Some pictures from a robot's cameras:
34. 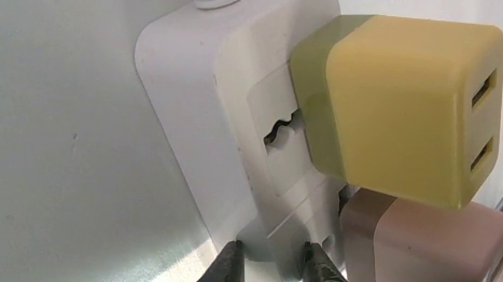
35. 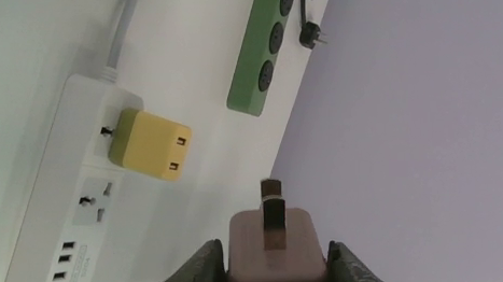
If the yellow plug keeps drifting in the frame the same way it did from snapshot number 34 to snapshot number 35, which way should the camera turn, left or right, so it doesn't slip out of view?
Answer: Left.
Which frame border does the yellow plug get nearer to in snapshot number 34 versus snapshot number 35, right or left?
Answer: Right.
